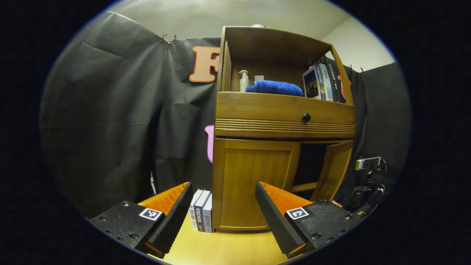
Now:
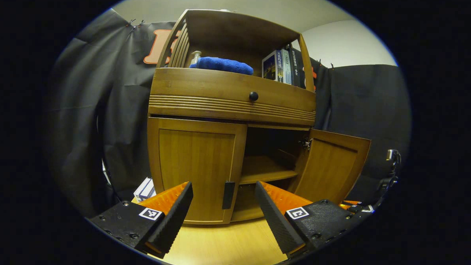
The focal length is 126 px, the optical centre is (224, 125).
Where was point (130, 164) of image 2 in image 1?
[179, 176]
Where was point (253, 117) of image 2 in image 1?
[306, 135]
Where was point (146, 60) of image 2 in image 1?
[192, 78]
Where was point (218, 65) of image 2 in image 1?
[273, 89]
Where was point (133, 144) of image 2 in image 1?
[184, 158]
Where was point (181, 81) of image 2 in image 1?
[244, 105]
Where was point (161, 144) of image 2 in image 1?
[226, 161]
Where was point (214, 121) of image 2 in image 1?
[274, 140]
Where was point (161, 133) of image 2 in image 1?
[227, 152]
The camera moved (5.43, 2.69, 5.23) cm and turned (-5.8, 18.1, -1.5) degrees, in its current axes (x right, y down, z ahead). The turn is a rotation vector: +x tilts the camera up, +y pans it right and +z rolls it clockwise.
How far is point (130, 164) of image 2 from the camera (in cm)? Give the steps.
In image 1: (179, 176)
Lens distortion: too large to triangulate
Depth ≈ 55.2 cm
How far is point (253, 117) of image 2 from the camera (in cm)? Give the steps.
In image 1: (306, 135)
Lens distortion: too large to triangulate
Depth ≈ 31.8 cm
